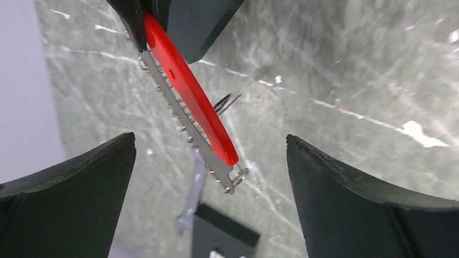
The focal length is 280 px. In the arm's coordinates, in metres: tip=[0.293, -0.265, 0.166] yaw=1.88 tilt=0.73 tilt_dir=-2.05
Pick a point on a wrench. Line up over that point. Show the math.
Wrench: pixel (185, 220)
Spot straight below the gripper: (210, 138)
Offset right in the picture ≈ -0.159 m
Offset up in the picture ≈ -0.274 m
Picture right, in the arm's axes = (cos(yaw), sin(yaw)) = (cos(1.88), sin(1.88)) = (-0.304, 0.953)
Picture up, in the arm's axes = (-sin(yaw), cos(yaw)) = (-0.953, -0.304)
Move = offset right · picture right + offset up · picture up = -0.159 · (-0.304, 0.953) + (-0.274) · (-0.953, -0.304) = (0.309, -0.068) m
New position = tip + move = (0.293, -0.265) + (0.309, -0.068) = (0.602, -0.333) m
Distance to move = √(0.309² + (-0.068)²) = 0.316 m
Lined up already (within 0.02 m)? 0.316 ≥ 0.02, so no
